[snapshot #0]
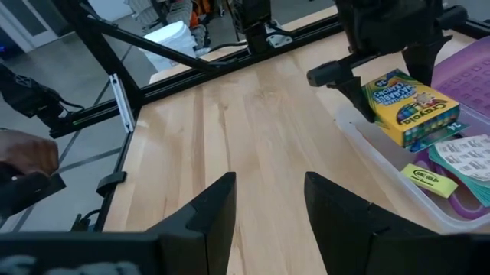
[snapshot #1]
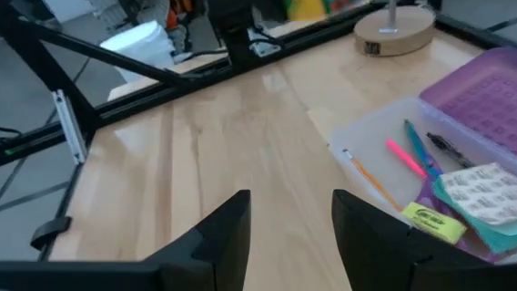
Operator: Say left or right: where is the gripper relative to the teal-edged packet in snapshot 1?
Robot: Left
